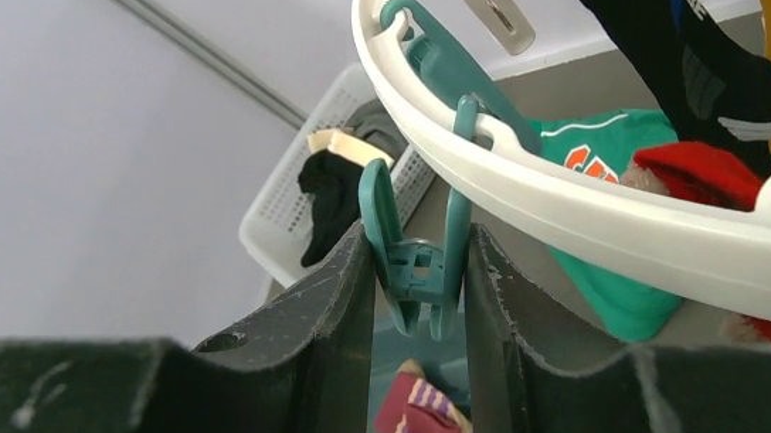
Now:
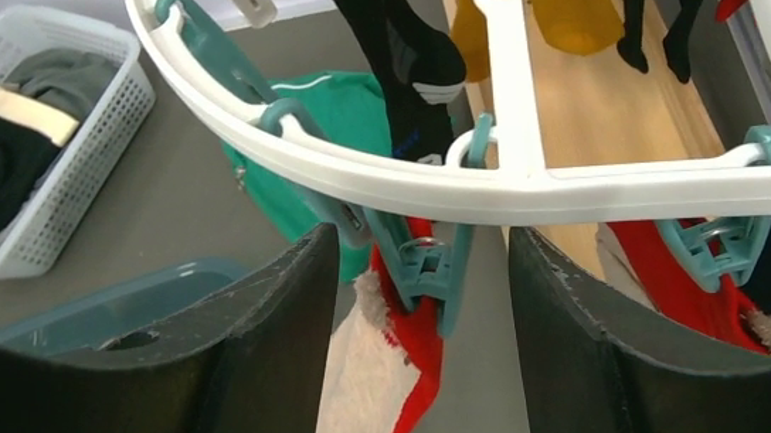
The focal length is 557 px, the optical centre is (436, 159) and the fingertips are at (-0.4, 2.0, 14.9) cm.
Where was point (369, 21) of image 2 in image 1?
[654, 52]
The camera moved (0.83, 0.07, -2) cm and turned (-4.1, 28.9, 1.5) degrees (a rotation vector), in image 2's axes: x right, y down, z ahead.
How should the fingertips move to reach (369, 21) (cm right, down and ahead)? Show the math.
In image 1: (654, 52)
Lens distortion: small
Corrected for the turn = (654, 52) rotated by (4.1, -28.9, -1.5) degrees = (360, 15)
Shift in x = 360 − 369 = -9 px, too small to triangulate
Depth by eye ≈ 38.4 cm
Right of the camera = (x − centre x) × depth / focal length = (369 − 436) × 38.4 / 557 = -4.6 cm
Down from the camera = (y − centre y) × depth / focal length = (21 − 159) × 38.4 / 557 = -9.5 cm
Offset = (right, down, depth) − fingertips = (-4.6, -9.5, 38.4) − (-0.4, 2.0, 14.9) = (-4.2, -11.5, 23.5) cm
If I closed now, would that point be between the fingertips? no
